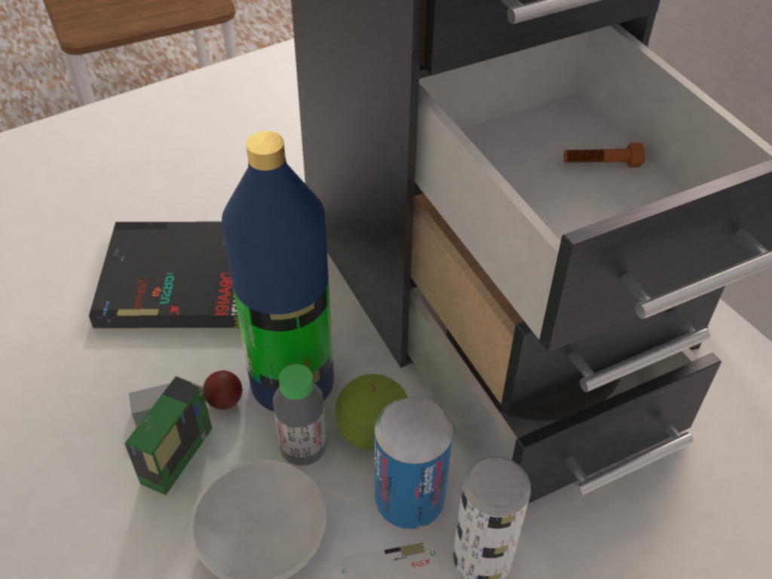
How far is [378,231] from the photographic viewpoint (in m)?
0.853

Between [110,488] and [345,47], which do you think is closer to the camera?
[345,47]

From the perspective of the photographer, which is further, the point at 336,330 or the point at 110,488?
the point at 336,330

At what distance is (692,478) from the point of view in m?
0.846

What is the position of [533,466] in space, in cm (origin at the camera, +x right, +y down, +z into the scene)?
(12.8, 15.3, 76.2)

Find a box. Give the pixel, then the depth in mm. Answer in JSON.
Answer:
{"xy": [169, 435], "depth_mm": 794}

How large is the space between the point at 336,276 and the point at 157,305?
0.205 meters

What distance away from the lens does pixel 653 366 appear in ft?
2.888

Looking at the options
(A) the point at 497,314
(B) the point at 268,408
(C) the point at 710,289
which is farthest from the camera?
(B) the point at 268,408

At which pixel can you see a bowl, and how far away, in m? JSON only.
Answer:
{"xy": [258, 521], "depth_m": 0.806}

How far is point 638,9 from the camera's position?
27.98 inches

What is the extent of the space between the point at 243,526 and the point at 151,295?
0.979 feet

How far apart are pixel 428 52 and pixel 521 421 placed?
0.395 metres

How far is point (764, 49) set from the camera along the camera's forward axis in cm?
103.7

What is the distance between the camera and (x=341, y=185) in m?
0.913

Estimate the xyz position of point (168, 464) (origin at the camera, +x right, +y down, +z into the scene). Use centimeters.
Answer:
(-20.1, 16.2, 81.1)

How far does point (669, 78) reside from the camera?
72.1 centimetres

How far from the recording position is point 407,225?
30.70 inches

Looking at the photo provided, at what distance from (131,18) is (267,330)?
1.643m
